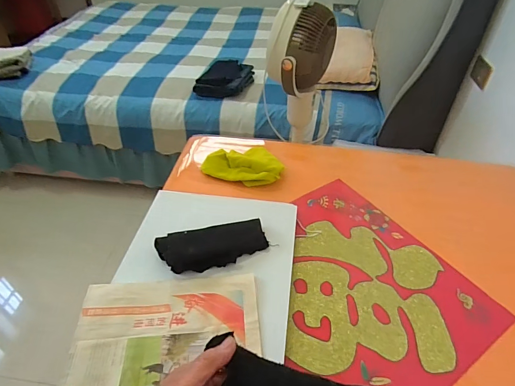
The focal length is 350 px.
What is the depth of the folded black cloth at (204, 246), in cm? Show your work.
Opposite edges: (159, 257), (266, 238)
Physical span ≈ 19.4 cm
Span in the image = √((266 − 159)² + (257 − 238)²) = 109 px
Depth = focal length × physical span ÷ span in the image = 350 × 19.4 ÷ 109 = 62.3 cm
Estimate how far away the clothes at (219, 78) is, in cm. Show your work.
Opposite edges: (195, 80), (253, 80)
Physical span ≈ 27.1 cm
Span in the image = 253 − 195 = 58 px
Depth = focal length × physical span ÷ span in the image = 350 × 27.1 ÷ 58 = 163.5 cm
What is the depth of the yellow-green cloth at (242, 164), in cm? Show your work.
Opposite edges: (201, 170), (283, 165)
Physical span ≈ 19.4 cm
Span in the image = √((283 − 201)² + (170 − 165)²) = 82 px
Depth = focal length × physical span ÷ span in the image = 350 × 19.4 ÷ 82 = 82.8 cm
